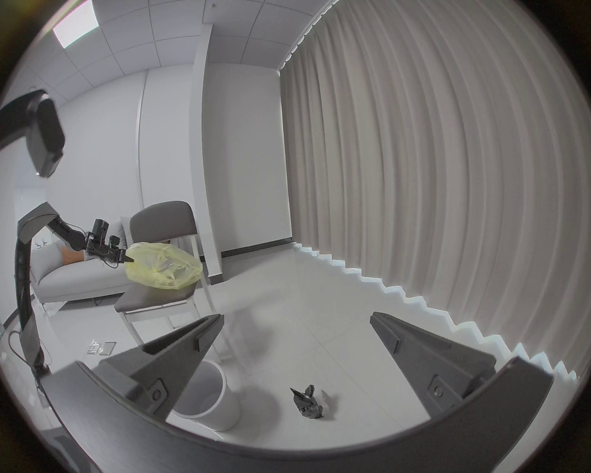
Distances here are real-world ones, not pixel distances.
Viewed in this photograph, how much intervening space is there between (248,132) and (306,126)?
872mm

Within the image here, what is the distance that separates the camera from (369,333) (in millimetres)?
745

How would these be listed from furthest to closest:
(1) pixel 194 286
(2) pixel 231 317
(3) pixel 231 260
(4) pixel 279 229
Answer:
(4) pixel 279 229 > (3) pixel 231 260 > (2) pixel 231 317 > (1) pixel 194 286

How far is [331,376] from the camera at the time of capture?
55.1 centimetres

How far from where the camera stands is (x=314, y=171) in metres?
1.716

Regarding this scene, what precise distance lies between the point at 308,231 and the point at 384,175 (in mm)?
1197

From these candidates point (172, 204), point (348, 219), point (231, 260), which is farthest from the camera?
point (231, 260)

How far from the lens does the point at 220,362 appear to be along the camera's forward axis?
0.628 metres

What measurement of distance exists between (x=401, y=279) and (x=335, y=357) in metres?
0.745

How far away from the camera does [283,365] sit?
0.628 meters

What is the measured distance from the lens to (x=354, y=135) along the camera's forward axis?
1166 mm

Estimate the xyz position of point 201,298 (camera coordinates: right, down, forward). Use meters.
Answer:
(-0.795, 0.525, 1.197)

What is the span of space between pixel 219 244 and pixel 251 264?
0.624m

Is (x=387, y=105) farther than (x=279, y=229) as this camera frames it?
No

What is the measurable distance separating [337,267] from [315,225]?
22.41 inches

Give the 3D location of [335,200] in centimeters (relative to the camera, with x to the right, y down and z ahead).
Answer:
(39.2, -35.7, 151.2)

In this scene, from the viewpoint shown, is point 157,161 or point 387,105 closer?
point 387,105

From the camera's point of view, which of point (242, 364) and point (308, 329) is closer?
point (242, 364)

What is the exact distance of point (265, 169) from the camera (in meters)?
2.170

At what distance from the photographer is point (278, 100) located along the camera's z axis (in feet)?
6.644

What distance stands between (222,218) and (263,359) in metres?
1.805

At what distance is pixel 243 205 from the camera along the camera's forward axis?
2.123 m

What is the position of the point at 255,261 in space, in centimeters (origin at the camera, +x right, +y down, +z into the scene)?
(-48.9, 30.5, 191.8)
